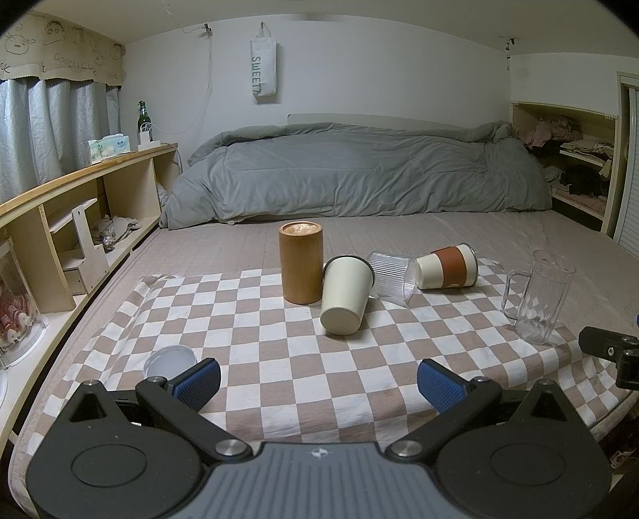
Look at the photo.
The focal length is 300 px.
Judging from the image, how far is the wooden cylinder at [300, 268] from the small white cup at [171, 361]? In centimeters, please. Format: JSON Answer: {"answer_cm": 23.4}
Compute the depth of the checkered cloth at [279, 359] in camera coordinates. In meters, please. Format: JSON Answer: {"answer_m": 0.373}
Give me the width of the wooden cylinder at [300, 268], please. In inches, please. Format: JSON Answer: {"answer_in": 2.7}
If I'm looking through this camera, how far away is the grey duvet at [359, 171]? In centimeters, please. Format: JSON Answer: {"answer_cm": 111.4}
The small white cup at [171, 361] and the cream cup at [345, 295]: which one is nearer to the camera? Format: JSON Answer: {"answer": "small white cup"}
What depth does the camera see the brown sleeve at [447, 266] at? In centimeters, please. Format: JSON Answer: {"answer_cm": 47.4}
